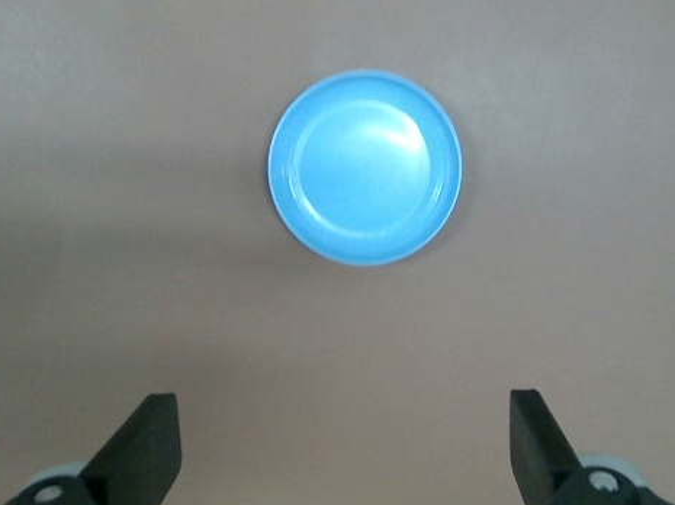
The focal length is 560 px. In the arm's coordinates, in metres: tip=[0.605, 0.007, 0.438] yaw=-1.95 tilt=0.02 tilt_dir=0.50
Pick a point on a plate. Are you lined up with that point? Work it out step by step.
Plate: at (365, 150)
Spot straight below the gripper: (374, 211)
Offset right in the image ≈ -0.010 m
Offset up in the image ≈ 0.064 m
Image right, in the arm's axes = (cos(yaw), sin(yaw)) = (cos(-1.95), sin(-1.95)) = (-0.370, -0.929)
Image up, in the arm's axes = (-sin(yaw), cos(yaw)) = (0.929, -0.370)
Move = offset right × image right + offset up × image up = -0.010 × (-0.370, -0.929) + 0.064 × (0.929, -0.370) = (0.063, -0.014) m
New position = tip + move = (0.605, 0.007) + (0.063, -0.014) = (0.668, -0.007) m
Distance to move = √(0.063² + (-0.014)²) = 0.065 m
Lined up (within 0.02 m)? 0.065 ≥ 0.02, so no
